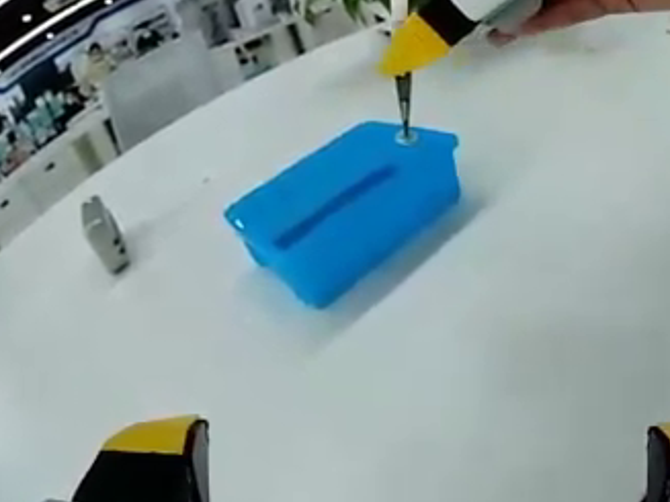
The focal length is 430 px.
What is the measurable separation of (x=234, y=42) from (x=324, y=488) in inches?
110.38

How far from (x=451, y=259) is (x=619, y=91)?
13.02 inches

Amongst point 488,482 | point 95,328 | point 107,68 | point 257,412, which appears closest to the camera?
point 488,482

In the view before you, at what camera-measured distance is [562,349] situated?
0.675ft

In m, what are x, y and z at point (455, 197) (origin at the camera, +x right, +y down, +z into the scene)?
(0.099, -0.044, 0.345)

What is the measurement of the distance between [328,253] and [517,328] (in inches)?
5.05

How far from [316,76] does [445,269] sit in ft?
2.331

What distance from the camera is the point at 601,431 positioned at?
0.532 ft

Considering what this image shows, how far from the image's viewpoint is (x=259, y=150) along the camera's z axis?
0.614m

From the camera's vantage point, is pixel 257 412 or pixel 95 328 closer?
pixel 257 412

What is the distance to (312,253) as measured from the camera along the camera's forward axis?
0.910 feet

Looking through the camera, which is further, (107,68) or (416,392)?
(107,68)

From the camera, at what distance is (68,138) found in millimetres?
2242

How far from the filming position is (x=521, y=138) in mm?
393

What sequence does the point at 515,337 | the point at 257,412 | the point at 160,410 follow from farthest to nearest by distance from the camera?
the point at 160,410 > the point at 257,412 > the point at 515,337

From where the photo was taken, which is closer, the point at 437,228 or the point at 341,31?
the point at 437,228

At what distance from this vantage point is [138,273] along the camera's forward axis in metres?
0.457

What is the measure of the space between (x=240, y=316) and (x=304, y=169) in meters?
0.142

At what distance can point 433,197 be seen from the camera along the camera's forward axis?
330 millimetres

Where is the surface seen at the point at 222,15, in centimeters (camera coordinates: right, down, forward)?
(-102.1, -187.2, 311.0)

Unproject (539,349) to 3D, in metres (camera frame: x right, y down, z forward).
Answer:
(0.109, 0.056, 0.213)

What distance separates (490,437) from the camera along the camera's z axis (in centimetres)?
18.7

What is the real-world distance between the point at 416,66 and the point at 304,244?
127 mm
